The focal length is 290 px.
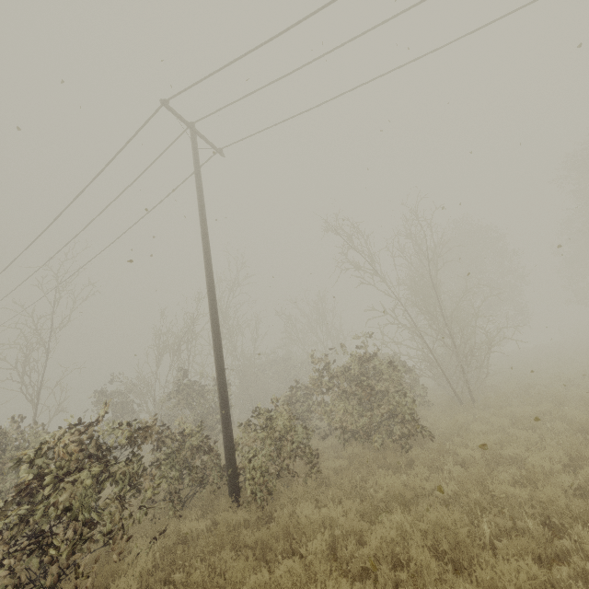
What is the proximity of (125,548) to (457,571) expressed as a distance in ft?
20.6

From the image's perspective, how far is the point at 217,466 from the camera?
8.87 meters

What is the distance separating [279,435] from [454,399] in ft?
34.3

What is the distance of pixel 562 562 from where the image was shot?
4.04 m

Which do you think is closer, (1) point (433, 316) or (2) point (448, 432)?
(2) point (448, 432)

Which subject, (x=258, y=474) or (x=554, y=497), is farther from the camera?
(x=258, y=474)

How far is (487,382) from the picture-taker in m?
18.0

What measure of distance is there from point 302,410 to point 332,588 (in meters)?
8.91

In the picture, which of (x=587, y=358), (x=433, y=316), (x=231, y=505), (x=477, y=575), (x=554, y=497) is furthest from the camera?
(x=587, y=358)

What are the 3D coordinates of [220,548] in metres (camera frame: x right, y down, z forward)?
(-1.35, 4.62, 5.35)

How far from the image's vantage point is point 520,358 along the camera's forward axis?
84.0 feet

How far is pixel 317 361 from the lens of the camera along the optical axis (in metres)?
11.0

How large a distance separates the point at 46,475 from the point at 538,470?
8542 millimetres

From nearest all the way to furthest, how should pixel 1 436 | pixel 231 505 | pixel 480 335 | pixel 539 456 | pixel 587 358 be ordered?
pixel 539 456 → pixel 231 505 → pixel 1 436 → pixel 587 358 → pixel 480 335

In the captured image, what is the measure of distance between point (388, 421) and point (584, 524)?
17.7 feet

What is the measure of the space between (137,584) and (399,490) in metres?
4.84

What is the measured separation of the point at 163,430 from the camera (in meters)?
8.06

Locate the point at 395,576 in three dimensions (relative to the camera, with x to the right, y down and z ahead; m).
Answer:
(1.51, 4.22, 4.41)

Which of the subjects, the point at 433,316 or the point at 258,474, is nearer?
the point at 258,474

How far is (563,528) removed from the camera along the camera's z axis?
4.37m

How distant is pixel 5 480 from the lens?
312 inches

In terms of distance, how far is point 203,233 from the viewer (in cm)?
937
